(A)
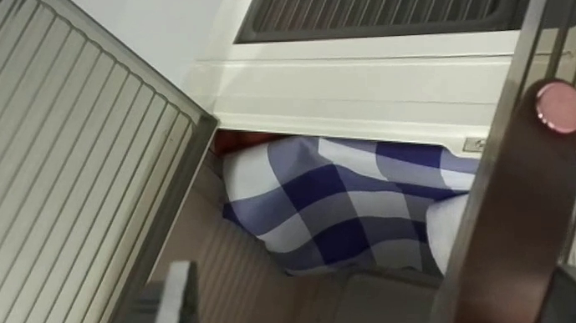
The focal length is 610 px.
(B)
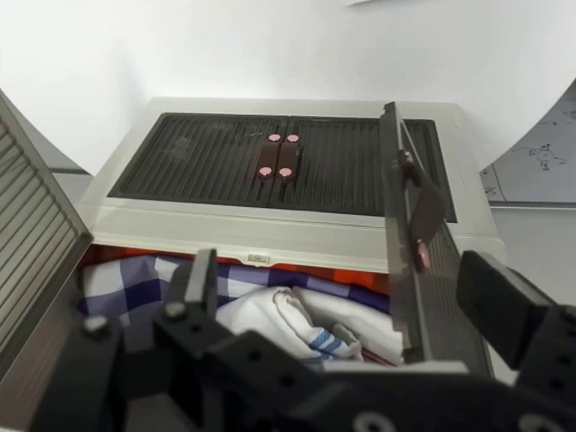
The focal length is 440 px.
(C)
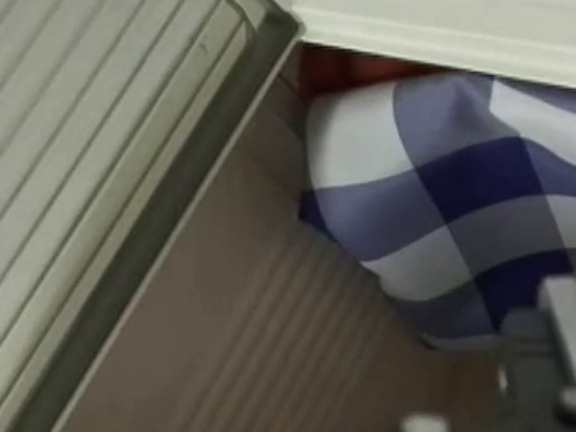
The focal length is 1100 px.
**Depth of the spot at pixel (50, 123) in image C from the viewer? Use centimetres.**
About 36.4 cm

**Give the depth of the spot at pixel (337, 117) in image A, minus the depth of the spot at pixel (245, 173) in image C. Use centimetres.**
-6.5 cm

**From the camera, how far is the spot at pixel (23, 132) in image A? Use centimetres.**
About 35.2 cm

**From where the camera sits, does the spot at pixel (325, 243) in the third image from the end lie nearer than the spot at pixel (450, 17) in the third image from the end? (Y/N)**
N

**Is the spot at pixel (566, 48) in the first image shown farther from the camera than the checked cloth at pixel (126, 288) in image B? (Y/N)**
N

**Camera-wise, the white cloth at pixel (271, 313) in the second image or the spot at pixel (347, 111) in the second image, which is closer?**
The white cloth at pixel (271, 313) in the second image

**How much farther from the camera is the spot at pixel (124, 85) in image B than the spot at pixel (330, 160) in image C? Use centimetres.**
25.2 cm

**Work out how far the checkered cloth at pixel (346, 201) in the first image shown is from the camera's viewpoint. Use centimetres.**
About 48.5 cm

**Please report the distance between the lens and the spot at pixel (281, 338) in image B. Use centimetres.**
About 45.6 cm

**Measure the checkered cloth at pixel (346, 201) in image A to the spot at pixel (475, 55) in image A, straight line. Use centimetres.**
About 17.6 cm

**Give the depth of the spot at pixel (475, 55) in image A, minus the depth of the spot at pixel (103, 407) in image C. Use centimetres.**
-6.8 cm

